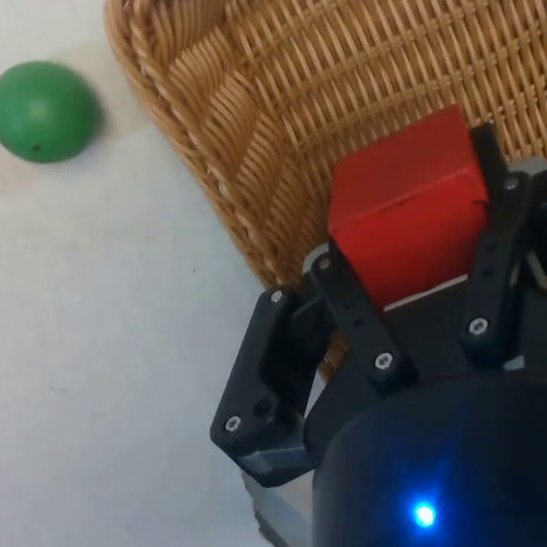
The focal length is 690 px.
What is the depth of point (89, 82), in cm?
32.0
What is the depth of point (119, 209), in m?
0.356
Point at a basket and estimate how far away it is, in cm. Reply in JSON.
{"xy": [311, 103], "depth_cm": 32.0}
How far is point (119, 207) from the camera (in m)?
0.356
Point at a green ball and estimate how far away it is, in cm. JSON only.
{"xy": [41, 112], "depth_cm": 28.6}
